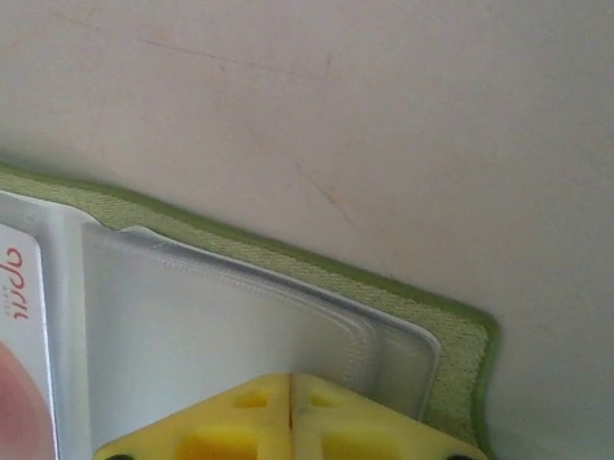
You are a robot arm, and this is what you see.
Tell me the distance from the viewpoint to the spot at pixel (381, 415).
a) 54mm
b) 76mm

b

How far is the spot at pixel (381, 415) away from the spot at pixel (570, 106)?
a) 49mm
b) 23mm

a

Say how far the spot at pixel (150, 218) is from the spot at pixel (538, 136).
a) 37mm
b) 268mm
c) 139mm
d) 72mm

d

